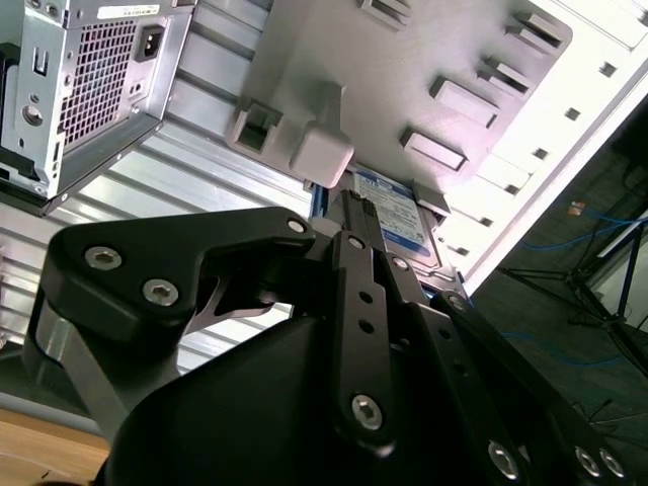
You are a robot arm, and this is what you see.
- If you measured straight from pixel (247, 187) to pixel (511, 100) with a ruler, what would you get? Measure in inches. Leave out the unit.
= 9.7
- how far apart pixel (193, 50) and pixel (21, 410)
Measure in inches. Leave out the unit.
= 34.1
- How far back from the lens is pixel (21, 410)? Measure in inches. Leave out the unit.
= 31.9
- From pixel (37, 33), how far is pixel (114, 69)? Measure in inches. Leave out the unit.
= 3.7
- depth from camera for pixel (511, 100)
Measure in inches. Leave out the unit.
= 12.9
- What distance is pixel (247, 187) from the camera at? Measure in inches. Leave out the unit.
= 15.3
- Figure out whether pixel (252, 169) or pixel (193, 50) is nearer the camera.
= pixel (193, 50)
